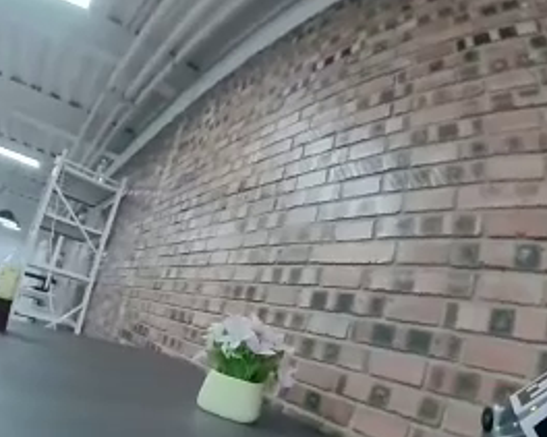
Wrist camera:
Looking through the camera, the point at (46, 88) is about 11 feet away.
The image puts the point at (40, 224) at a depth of 8 feet.
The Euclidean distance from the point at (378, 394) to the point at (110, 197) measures 10 feet.
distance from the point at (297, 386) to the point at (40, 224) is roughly 9 feet
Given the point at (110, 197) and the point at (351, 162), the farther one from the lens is the point at (110, 197).
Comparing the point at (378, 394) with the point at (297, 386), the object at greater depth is the point at (297, 386).
